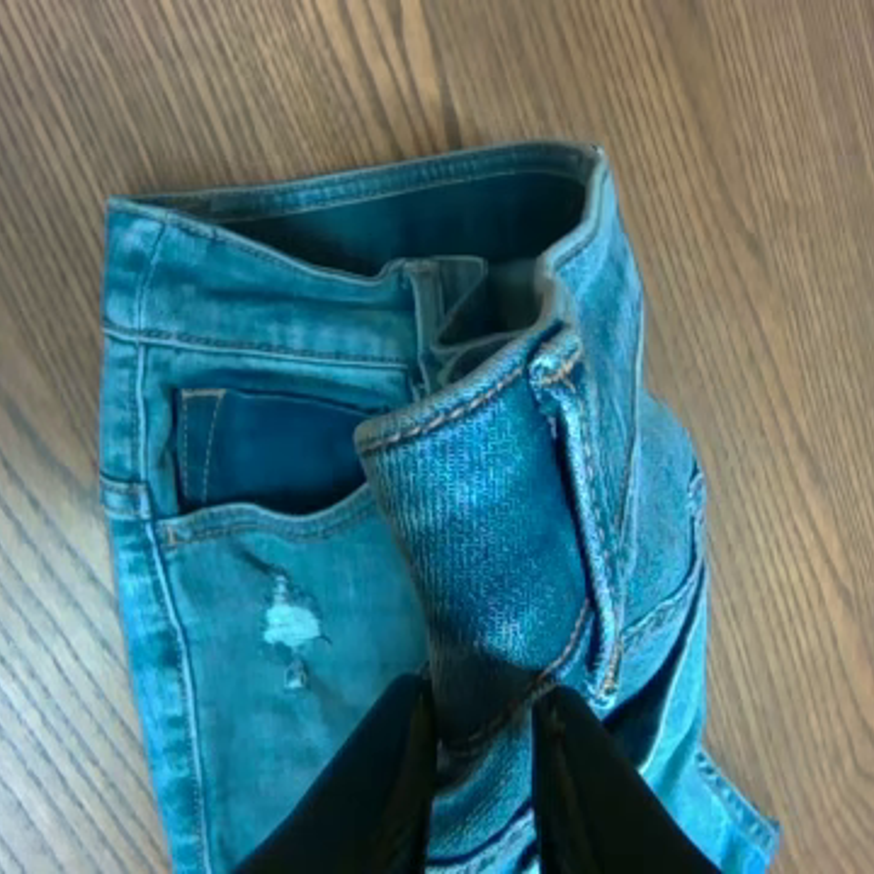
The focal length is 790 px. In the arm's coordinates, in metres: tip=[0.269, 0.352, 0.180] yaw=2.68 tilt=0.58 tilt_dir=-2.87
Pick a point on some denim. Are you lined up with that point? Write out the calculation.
Denim: at (345, 545)
Going straight down, the gripper lands at: (242, 497)
Gap right in the image: about 0.031 m
Gap up in the image: about -0.016 m
Image right, in the arm's axes = (cos(yaw), sin(yaw)) = (cos(2.68), sin(2.68)) = (-0.895, 0.445)
Image up, in the arm's axes = (-sin(yaw), cos(yaw)) = (-0.445, -0.895)
Move = gap right * image right + gap up * image up = 0.031 * (-0.895, 0.445) + (-0.016) * (-0.445, -0.895) = (-0.021, 0.028) m
New position = tip + move = (0.269, 0.352) + (-0.021, 0.028) = (0.248, 0.380) m
Distance to move = sqrt((-0.021)^2 + 0.028^2) = 0.035 m
Lined up (within 0.02 m)? 0.035 >= 0.02, so no
